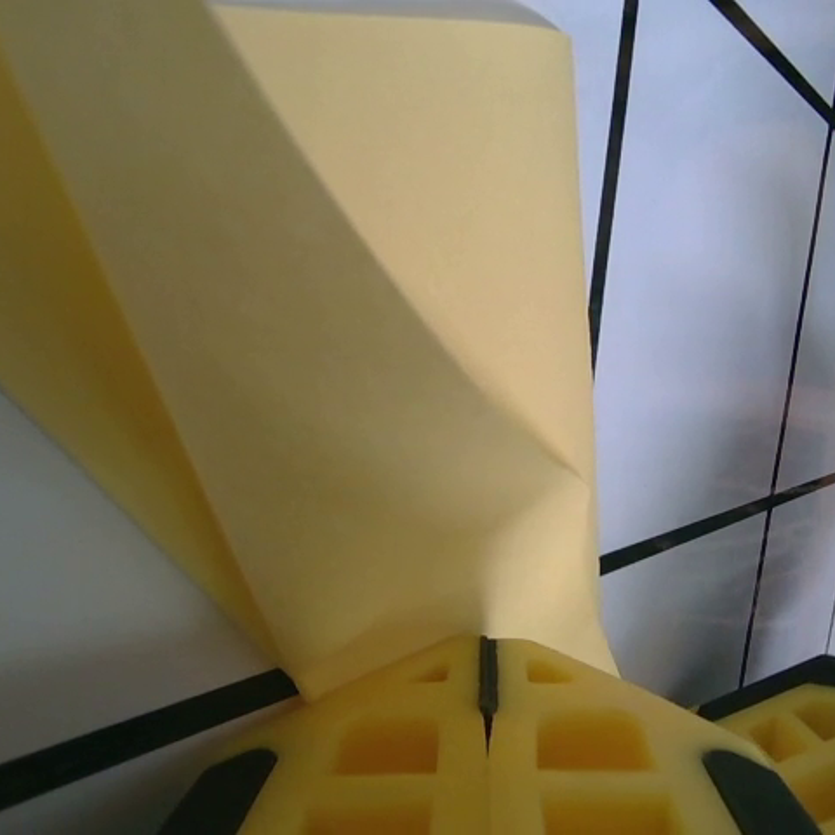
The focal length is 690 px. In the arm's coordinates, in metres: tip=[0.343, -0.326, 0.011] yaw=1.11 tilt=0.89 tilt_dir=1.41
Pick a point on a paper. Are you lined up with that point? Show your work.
Paper: at (313, 313)
Spot straight below the gripper: (467, 661)
Offset right in the picture ~ -0.024 m
Offset up in the picture ~ 0.050 m
Picture right, in the arm's axes = (cos(yaw), sin(yaw)) = (cos(1.11), sin(1.11)) = (0.445, 0.896)
Picture up, in the arm's axes = (-sin(yaw), cos(yaw)) = (-0.896, 0.445)
Move = offset right * picture right + offset up * picture up = -0.024 * (0.445, 0.896) + 0.050 * (-0.896, 0.445) = (-0.055, 0.001) m
New position = tip + move = (0.343, -0.326) + (-0.055, 0.001) = (0.288, -0.325) m
Length of the move = sqrt((-0.055)**2 + 0.001**2) = 0.055 m
Lined up (within 0.02 m)? 0.055 >= 0.02, so no
